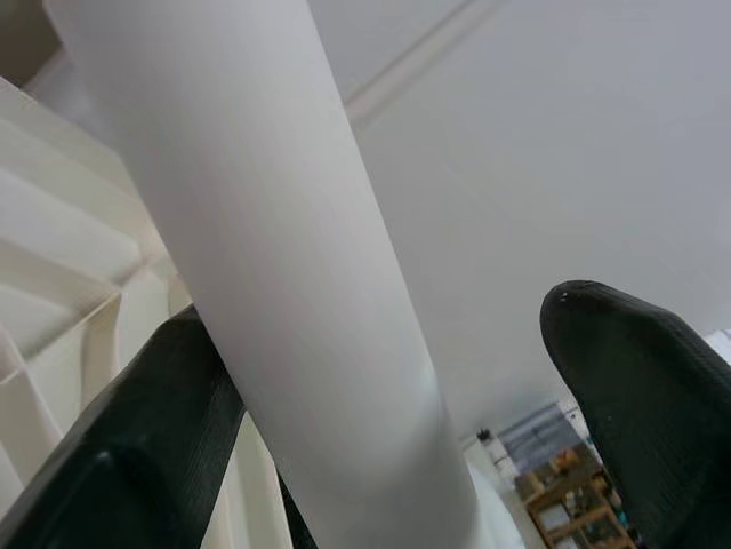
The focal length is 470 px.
I need to know if pixel <205, 312> is closer than 4.7 inches to the camera. Answer yes or no.
Yes
I need to know if pixel <656, 352> is closer than 6 inches to the camera. Answer yes or no.
Yes
I need to know if pixel <355, 293> is closer than 2 inches to the camera. Answer yes or no.
No
I need to know if pixel <495, 182> is closer than 20 inches to the camera. Answer yes or no.
No
I need to know if pixel <377, 508> is closer than 6 inches to the camera. Answer yes or no.
Yes
I need to know if pixel <280, 368> is closer than 1 inch to the camera. Answer yes or no.
No
